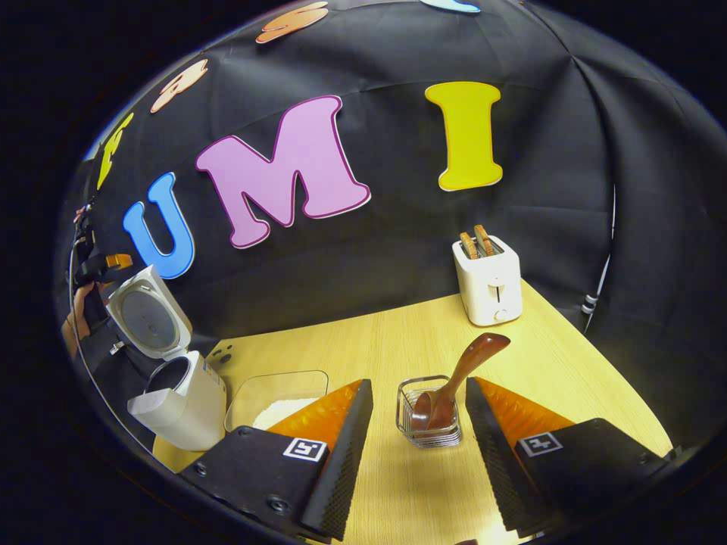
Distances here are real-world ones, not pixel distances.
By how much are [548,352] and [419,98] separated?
0.618 meters

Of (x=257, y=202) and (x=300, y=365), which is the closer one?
(x=257, y=202)

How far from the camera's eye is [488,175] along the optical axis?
45.4 centimetres

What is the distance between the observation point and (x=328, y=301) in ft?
2.199

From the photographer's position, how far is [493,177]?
1.493 feet

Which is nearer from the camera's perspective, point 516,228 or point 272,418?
point 272,418

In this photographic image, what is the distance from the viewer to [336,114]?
1.269 feet

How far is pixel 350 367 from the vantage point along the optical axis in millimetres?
504

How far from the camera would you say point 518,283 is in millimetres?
398

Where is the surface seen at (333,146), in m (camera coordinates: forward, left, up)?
(0.425, 0.072, 0.286)

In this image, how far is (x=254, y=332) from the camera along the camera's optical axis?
2.498 feet

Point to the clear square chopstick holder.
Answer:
(428,424)

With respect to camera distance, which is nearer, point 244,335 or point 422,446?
point 422,446

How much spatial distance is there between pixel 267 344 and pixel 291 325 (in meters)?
0.114

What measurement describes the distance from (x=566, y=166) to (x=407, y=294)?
0.576 meters

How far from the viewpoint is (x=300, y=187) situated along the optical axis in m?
0.473

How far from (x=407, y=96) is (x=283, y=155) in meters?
0.286

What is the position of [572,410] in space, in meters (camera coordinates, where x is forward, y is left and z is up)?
(0.191, -0.287, -0.231)
